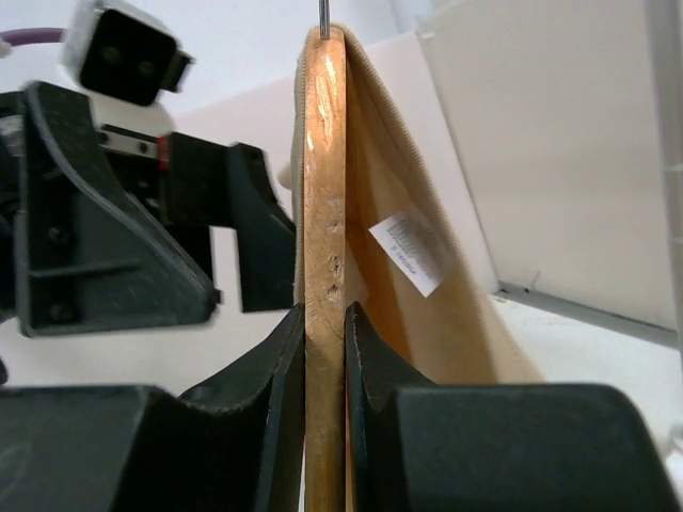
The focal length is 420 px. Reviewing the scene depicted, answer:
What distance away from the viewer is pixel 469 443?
31 mm

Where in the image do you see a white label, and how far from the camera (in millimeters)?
(411, 251), 166 millimeters

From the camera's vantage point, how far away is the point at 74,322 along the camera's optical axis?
0.538 ft

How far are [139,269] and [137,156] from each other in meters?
0.092

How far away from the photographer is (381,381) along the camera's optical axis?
0.082 meters

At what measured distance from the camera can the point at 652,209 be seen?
0.577m

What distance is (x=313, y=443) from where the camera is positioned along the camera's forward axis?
11.0cm

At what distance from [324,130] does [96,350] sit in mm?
722

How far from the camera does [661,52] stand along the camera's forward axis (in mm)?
311

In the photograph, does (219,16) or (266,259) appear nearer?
(266,259)

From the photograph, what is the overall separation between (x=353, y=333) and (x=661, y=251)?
0.654 metres

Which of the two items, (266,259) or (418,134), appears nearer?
(266,259)

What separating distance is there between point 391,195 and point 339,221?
53mm

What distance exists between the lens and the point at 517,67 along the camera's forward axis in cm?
67.5

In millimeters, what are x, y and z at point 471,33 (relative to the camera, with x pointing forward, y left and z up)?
(728, -223, 393)

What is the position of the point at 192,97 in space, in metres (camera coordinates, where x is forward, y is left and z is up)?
(0.705, 0.254, 0.272)

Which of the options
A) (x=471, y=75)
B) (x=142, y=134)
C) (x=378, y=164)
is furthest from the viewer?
(x=471, y=75)

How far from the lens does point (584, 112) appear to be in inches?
23.85

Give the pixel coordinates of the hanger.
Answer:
(322, 160)
